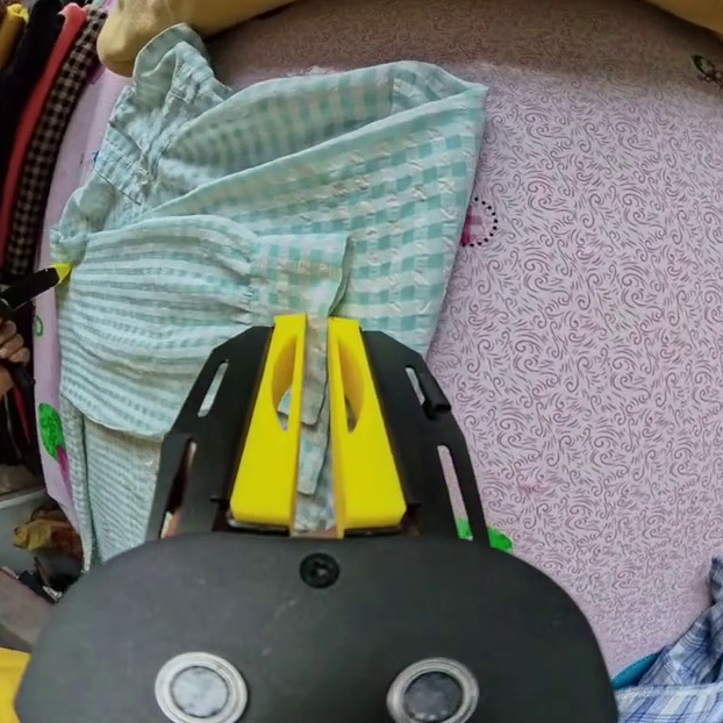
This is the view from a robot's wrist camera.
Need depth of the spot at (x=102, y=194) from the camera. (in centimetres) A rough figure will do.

About 29 centimetres.

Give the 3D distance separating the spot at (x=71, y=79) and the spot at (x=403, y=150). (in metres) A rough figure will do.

About 0.77 metres.

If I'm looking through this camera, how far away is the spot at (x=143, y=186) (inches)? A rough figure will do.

About 10 inches.

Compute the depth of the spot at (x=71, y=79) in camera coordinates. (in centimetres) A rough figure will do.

About 31 centimetres.

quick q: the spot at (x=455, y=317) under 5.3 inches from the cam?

No.

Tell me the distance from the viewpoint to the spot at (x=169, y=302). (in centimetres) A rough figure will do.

About 26 centimetres.

